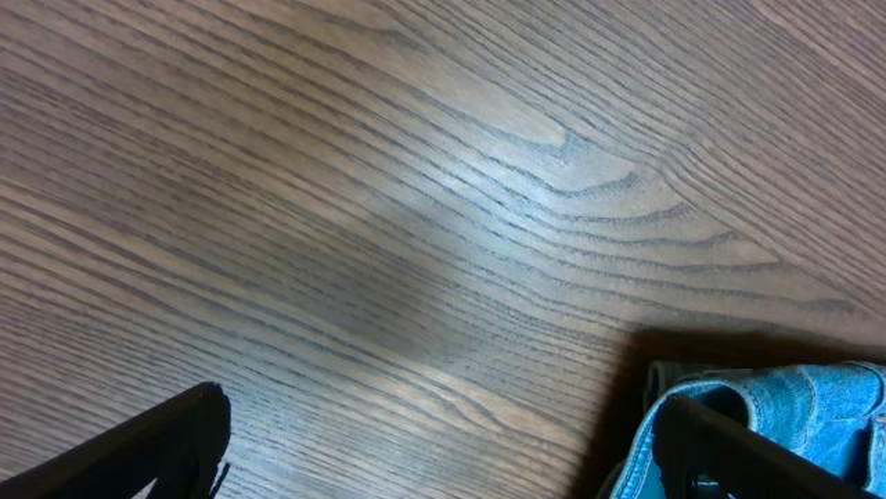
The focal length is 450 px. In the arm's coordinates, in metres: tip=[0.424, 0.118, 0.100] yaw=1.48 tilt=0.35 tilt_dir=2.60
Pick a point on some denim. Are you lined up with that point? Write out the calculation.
Denim: pixel (810, 406)
Where the gripper would land: (405, 292)
Error right in the image ≈ 0.178 m
Error up in the image ≈ -0.049 m
Image right, in the arm's axes = (cos(yaw), sin(yaw)) = (cos(1.48), sin(1.48)) = (0.091, 0.996)
Image up, in the arm's axes = (-sin(yaw), cos(yaw)) = (-0.996, 0.091)
Move = error right * image right + error up * image up = 0.178 * (0.091, 0.996) + (-0.049) * (-0.996, 0.091) = (0.065, 0.173) m
New position = tip + move = (0.424, 0.118) + (0.065, 0.173) = (0.489, 0.291) m
Distance to move = sqrt(0.065^2 + 0.173^2) = 0.185 m
Lined up (within 0.02 m)? 0.185 >= 0.02, so no
